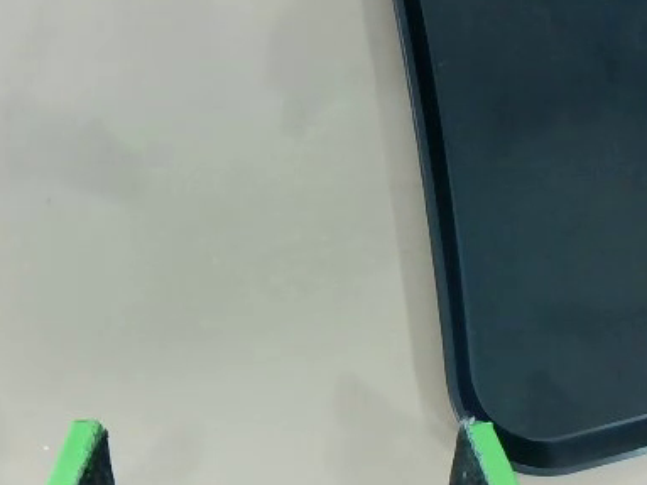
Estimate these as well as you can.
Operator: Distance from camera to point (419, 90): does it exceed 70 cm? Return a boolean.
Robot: False
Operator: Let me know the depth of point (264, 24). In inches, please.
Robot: 10.8 in.
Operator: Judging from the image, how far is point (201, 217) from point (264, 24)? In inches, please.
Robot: 3.8 in.
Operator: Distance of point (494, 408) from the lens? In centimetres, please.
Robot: 28.4 cm.
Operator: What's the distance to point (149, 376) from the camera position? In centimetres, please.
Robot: 28.4 cm.
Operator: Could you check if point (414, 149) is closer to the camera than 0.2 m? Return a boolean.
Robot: False
